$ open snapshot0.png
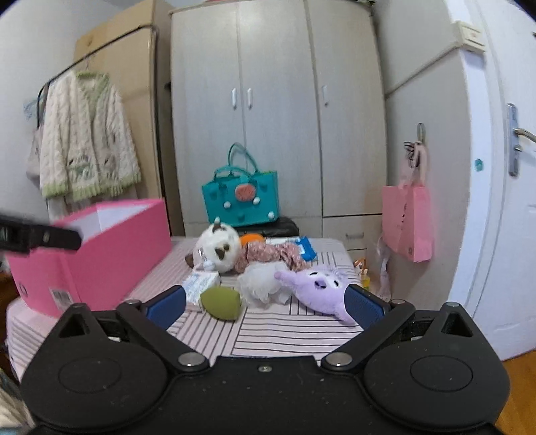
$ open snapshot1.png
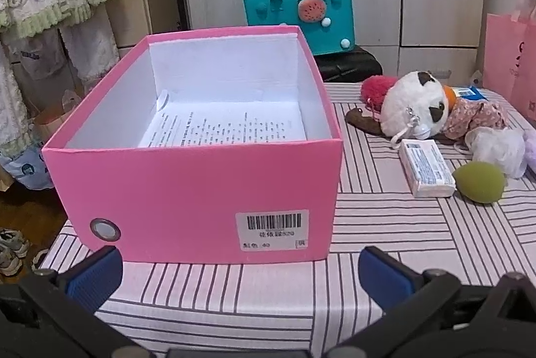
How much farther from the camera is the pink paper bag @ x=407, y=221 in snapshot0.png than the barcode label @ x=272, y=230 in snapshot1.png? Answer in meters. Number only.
0.555
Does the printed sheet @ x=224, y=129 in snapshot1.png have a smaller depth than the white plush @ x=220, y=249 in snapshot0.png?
No
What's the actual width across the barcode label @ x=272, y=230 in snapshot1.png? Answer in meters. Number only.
0.051
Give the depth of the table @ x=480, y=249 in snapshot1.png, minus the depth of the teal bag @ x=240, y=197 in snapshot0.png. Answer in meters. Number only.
-0.738
